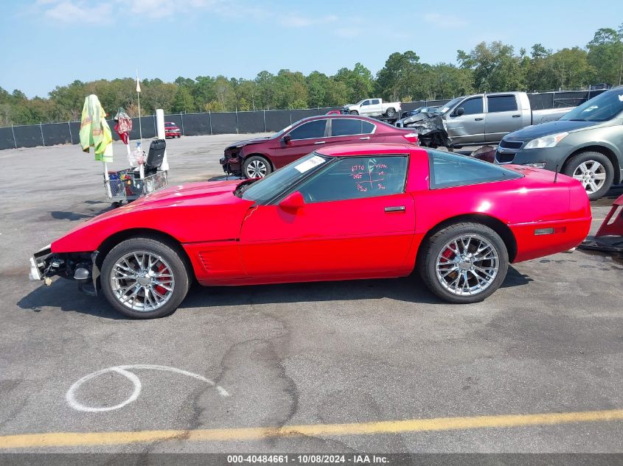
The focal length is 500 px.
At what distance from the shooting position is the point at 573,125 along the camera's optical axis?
851 centimetres

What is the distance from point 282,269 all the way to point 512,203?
7.04 feet

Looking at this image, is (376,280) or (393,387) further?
(376,280)

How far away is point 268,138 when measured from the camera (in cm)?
1167

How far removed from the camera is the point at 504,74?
67.6 metres

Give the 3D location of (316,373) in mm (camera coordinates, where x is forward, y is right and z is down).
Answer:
(3488, 36, 975)

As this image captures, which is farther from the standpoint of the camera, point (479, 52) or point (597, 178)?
point (479, 52)

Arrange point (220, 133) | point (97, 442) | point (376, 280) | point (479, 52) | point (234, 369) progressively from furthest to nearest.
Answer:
point (479, 52) > point (220, 133) > point (376, 280) > point (234, 369) > point (97, 442)

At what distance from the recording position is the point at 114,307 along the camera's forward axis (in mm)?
4500

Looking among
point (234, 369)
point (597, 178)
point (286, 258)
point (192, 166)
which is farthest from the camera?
point (192, 166)

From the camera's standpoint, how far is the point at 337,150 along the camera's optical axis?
4.93 meters

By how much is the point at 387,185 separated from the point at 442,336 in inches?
56.1

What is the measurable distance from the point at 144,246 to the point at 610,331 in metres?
3.89

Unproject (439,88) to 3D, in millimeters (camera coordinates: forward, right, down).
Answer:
(75188, 19153, -21575)

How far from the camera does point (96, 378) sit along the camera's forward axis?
355cm

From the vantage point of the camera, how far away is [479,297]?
4582 millimetres

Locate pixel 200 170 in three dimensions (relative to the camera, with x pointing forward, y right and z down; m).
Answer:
(16.05, -3.52, -2.00)

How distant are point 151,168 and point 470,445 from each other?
25.7ft

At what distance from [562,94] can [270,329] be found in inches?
1198

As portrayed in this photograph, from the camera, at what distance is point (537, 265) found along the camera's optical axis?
5617mm

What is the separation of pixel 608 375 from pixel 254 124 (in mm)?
42171

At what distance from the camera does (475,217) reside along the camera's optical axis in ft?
15.0

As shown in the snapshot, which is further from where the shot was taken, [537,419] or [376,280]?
[376,280]
